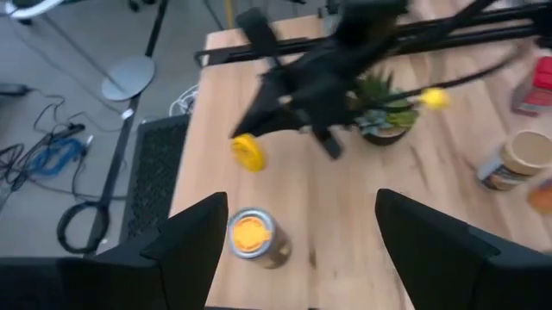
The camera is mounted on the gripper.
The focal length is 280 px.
When you look at this photo, can you tell me which of the two, point (367, 14) or point (16, 43), is positioned farther away from the camera that took it? Reply in plain English. -> Of point (367, 14) and point (16, 43), the one with the larger depth is point (16, 43).
Depth-wise, point (102, 96) or point (479, 149): which comes first? Reply in plain English. -> For point (102, 96) versus point (479, 149), closer to the camera is point (479, 149).
Find the distance between point (233, 107) and point (16, 43). Report lengths in inches. Reply in plain English. -> The real-world distance between point (233, 107) and point (16, 43) is approximately 120.2 inches.
what's the real distance point (334, 282) to point (102, 96)
Report lengths in inches. Reply in plain English. -> The direct distance between point (334, 282) and point (102, 96) works out to 80.4 inches.
Tell me the distance from the viewpoint to point (52, 169). Report lengths in inches. Reply in plain English. -> In camera coordinates, point (52, 169) has a depth of 65.9 inches.
Check whether the distance from the camera to point (233, 107) is below 8 inches. True or false? -> false
what depth is point (334, 282) at
Report lengths in inches. Reply in plain English. -> The camera is separated from point (334, 282) by 17.7 inches.
